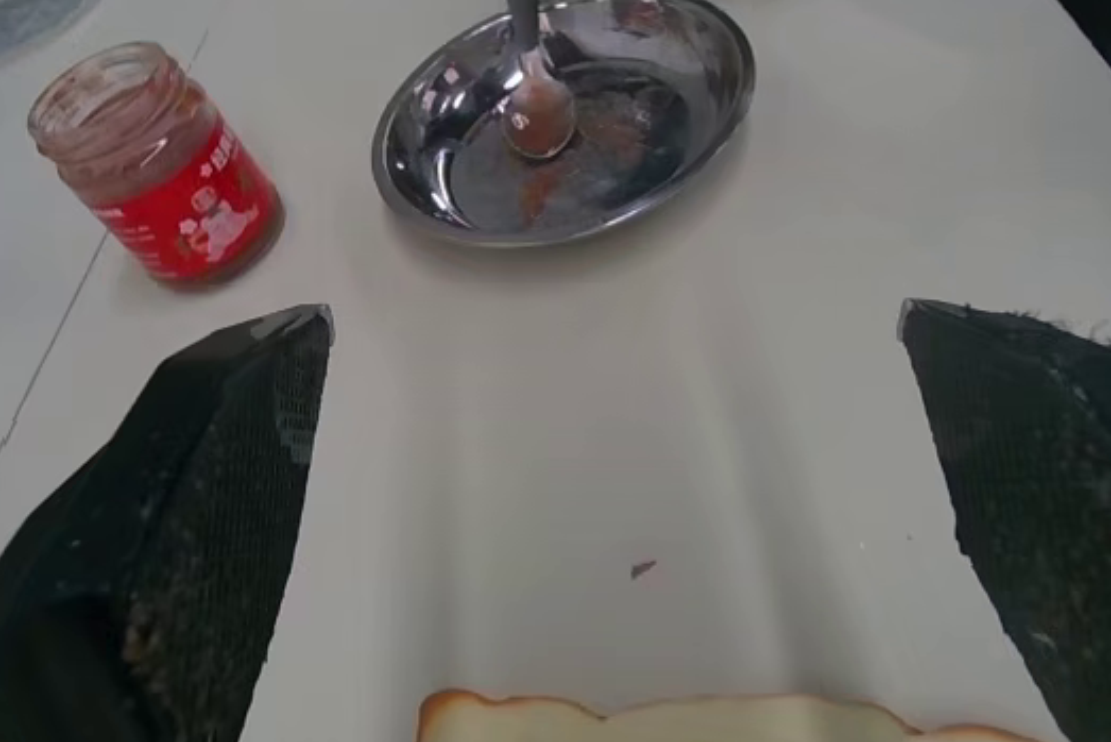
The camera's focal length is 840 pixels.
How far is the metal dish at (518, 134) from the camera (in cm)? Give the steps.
True size ≈ 14.3 cm
Edges: (376, 185), (751, 52)
Size in pixels = √((751 - 376)² + (185 - 52)²) = 398 px
Depth = focal length · true size / size in pixels = 840 · 14.3 / 398 = 30.2 cm
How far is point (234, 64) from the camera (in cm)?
45.8
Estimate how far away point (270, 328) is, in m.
0.090
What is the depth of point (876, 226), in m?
0.263
